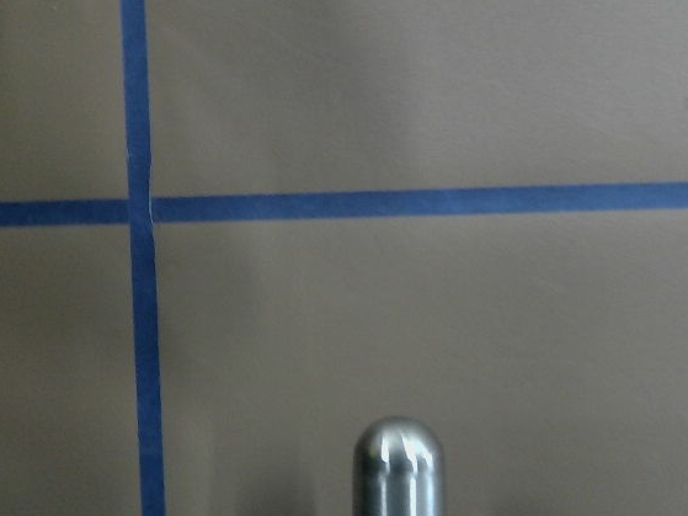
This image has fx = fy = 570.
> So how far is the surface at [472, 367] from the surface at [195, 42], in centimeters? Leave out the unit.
16.0
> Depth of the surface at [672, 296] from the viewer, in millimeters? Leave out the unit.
203
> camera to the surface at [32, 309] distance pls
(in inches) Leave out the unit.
9.0
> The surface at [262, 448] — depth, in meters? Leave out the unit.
0.217
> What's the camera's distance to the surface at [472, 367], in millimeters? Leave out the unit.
211
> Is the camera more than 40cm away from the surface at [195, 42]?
No.
